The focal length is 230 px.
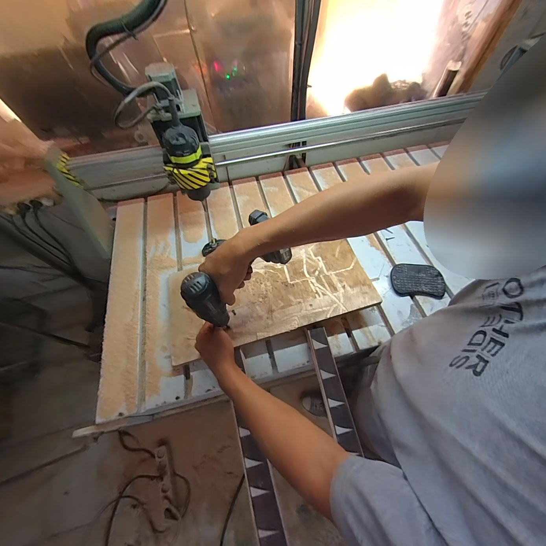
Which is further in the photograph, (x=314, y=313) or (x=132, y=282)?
(x=132, y=282)

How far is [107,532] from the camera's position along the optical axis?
0.981 metres

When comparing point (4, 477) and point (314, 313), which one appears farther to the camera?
point (4, 477)

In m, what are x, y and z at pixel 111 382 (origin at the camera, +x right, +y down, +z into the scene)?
(-0.375, 0.255, 0.540)

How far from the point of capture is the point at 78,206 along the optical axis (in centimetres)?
66.1

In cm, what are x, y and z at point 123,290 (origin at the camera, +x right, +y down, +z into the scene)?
(-42.1, 5.0, 65.5)

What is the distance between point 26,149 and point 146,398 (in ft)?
4.122

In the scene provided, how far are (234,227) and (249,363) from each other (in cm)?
43.5

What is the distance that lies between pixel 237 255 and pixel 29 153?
1319 millimetres

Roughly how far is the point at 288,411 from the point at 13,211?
1169mm

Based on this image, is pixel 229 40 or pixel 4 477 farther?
pixel 4 477

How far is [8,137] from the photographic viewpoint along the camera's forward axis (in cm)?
109.1

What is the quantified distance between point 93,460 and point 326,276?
4.719 feet

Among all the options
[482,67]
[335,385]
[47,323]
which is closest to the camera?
[335,385]

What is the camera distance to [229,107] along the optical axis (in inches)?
40.91

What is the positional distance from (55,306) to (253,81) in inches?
66.96

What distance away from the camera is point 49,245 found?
1033mm

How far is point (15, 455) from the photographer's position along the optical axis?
113.0cm

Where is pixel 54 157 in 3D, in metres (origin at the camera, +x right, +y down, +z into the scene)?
(-0.550, -0.291, 0.584)

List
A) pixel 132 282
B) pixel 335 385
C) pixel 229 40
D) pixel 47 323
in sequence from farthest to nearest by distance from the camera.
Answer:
pixel 47 323, pixel 229 40, pixel 132 282, pixel 335 385

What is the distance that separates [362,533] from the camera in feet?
0.709

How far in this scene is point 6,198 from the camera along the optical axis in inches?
32.81

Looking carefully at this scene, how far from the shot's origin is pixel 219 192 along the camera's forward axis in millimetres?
832
